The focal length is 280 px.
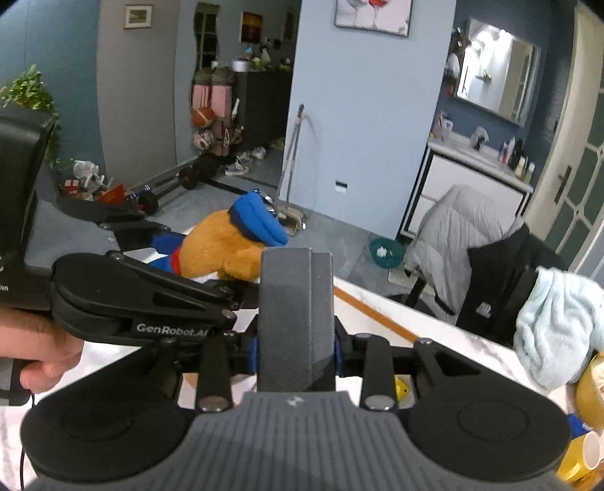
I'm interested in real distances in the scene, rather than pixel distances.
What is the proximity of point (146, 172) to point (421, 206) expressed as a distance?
2278mm

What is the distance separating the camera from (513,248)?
1.962 feet

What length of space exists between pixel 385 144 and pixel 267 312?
5.639ft

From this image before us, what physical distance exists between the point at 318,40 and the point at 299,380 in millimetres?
1845

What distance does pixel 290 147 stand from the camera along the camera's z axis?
70.65 inches

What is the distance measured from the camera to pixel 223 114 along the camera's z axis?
243.5cm

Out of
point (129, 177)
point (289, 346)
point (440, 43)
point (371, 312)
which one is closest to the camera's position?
point (289, 346)

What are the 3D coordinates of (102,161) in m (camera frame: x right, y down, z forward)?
(-1.528, -0.730, 1.717)

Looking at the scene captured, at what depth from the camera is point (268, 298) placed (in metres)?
0.109

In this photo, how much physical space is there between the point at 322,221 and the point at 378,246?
44.2 centimetres

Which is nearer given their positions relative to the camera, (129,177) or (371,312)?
(371,312)

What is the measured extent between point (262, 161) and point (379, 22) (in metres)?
2.010

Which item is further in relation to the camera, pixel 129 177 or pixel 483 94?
pixel 129 177

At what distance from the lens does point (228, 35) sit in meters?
2.211

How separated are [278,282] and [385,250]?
1.798 m

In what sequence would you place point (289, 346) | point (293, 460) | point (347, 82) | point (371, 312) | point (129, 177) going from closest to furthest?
point (293, 460) < point (289, 346) < point (371, 312) < point (347, 82) < point (129, 177)

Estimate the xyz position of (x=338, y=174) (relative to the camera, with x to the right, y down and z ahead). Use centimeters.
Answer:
(25.8, -54.0, 182.1)

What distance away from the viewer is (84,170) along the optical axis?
1475 millimetres

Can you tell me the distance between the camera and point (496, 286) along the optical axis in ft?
2.047

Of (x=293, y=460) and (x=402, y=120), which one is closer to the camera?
(x=293, y=460)

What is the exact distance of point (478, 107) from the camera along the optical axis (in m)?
1.568

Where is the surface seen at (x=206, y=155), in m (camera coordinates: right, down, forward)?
(-0.923, -0.991, 2.576)

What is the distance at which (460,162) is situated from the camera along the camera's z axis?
4.834 ft
